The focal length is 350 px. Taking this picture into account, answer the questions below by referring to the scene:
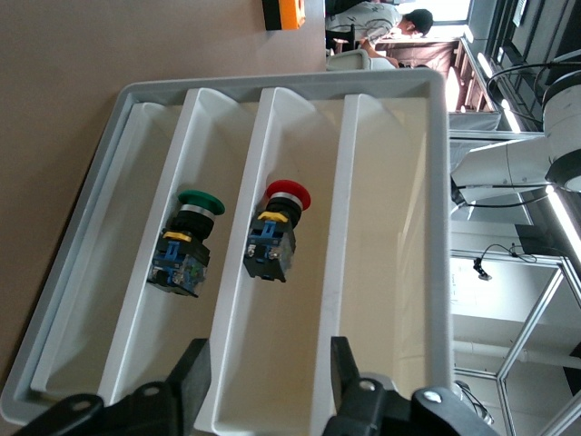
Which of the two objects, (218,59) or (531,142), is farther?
(531,142)

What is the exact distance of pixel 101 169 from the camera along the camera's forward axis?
30.0cm

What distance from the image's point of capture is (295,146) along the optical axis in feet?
1.086

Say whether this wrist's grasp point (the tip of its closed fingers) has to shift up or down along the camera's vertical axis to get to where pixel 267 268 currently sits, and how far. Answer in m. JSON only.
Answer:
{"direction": "up", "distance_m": 0.029}

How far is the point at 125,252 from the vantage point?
1.042 ft

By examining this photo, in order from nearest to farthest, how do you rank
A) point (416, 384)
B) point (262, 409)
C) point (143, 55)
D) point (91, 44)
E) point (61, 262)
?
point (416, 384), point (262, 409), point (61, 262), point (91, 44), point (143, 55)

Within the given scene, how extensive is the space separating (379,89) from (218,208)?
6.30 inches

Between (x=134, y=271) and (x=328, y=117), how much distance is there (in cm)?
20.1

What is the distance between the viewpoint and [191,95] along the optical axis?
0.969 ft

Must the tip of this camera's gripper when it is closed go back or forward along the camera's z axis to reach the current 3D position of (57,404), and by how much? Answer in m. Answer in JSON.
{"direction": "back", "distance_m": 0.058}

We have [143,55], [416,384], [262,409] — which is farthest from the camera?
[143,55]

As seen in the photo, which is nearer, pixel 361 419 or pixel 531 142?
pixel 361 419

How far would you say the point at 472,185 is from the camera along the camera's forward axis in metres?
0.815

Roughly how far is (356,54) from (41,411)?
81.58 inches

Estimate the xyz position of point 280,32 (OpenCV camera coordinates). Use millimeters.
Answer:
(-28, -429, 791)

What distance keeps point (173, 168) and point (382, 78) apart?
0.580 ft

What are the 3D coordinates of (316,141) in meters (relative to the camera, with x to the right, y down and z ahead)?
(0.022, -0.076, 0.330)

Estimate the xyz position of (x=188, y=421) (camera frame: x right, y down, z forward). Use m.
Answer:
(-0.038, 0.071, 0.125)

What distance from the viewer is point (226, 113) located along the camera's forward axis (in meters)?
0.322

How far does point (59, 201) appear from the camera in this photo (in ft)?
0.911

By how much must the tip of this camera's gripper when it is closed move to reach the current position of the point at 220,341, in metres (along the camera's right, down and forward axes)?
(-0.036, 0.012, 0.056)

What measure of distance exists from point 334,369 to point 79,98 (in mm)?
292

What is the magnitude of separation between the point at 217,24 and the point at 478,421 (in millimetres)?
556

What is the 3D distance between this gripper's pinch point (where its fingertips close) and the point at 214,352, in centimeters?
6.9

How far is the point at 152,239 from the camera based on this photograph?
0.252m

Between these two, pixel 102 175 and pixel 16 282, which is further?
pixel 102 175

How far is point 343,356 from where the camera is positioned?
13.8cm
